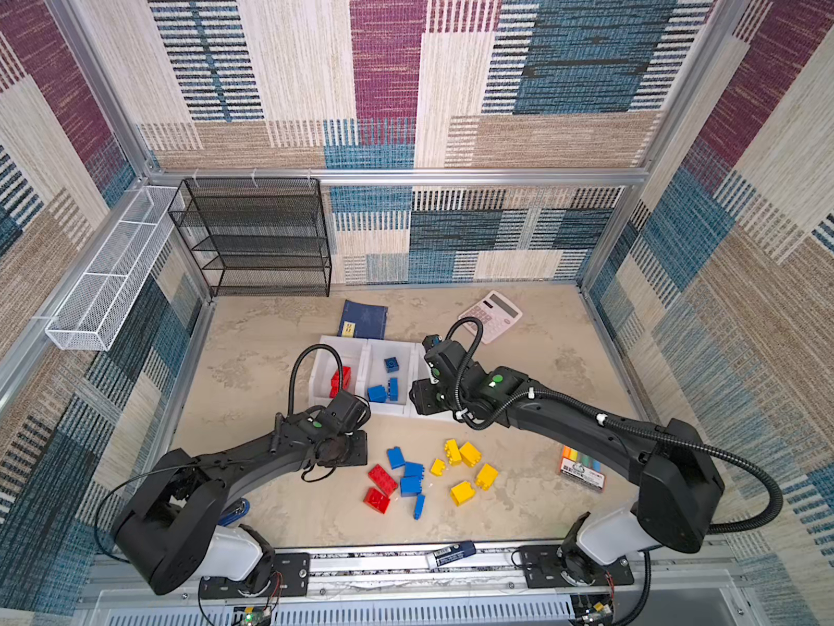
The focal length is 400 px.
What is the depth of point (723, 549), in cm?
78.6
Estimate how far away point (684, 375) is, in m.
0.874
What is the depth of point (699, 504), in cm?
44.9
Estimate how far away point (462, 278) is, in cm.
125.7
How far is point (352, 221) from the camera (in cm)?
109.5
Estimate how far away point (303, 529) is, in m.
0.807
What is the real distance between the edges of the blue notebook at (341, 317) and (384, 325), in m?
0.127
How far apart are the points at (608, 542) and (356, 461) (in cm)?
43.6
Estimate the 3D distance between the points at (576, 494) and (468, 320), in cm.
46.2
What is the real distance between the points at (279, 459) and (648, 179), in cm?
103.7
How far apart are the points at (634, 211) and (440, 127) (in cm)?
56.3
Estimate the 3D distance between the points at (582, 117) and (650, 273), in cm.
40.8
